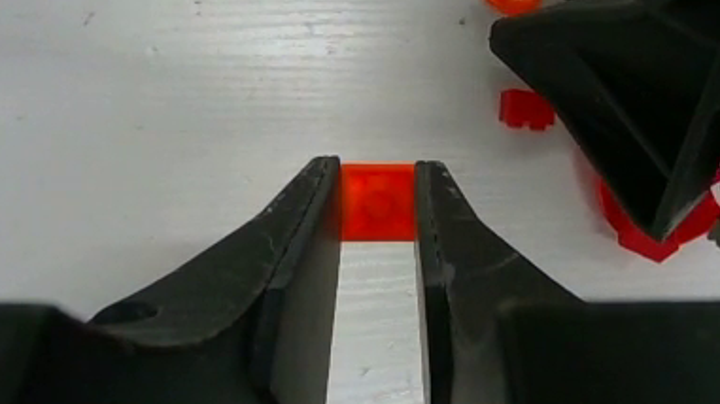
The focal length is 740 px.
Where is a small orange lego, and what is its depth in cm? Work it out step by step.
Pixel: (378, 189)
Endpoints: (378, 165), (378, 240)
Apparent span = 240 - 165 = 75 px
True span: about 1.5 cm
Distance = focal length * true span / apparent span = 740 * 1.5 / 75 = 14.8 cm
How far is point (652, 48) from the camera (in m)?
0.171
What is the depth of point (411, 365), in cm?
21.5
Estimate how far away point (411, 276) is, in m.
0.219
